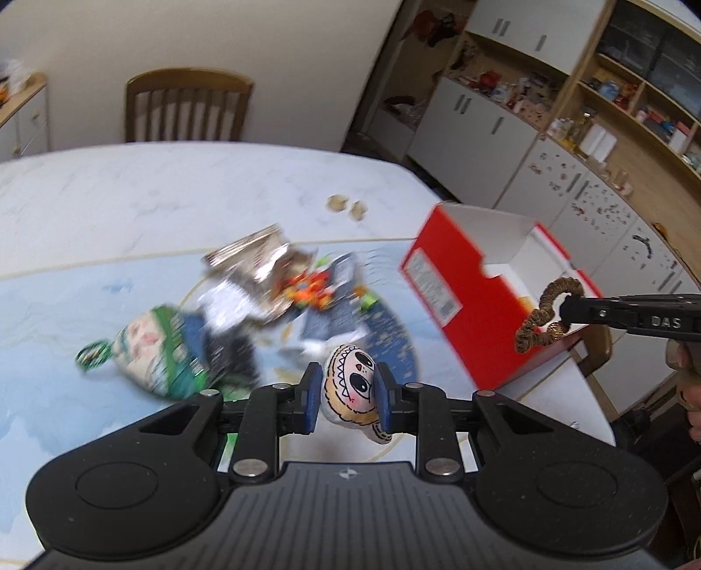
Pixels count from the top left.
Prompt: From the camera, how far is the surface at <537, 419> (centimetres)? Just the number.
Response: 7.6

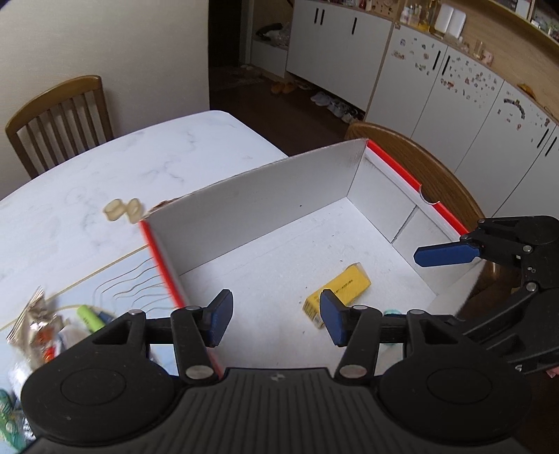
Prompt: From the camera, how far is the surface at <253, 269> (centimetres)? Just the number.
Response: 30.3

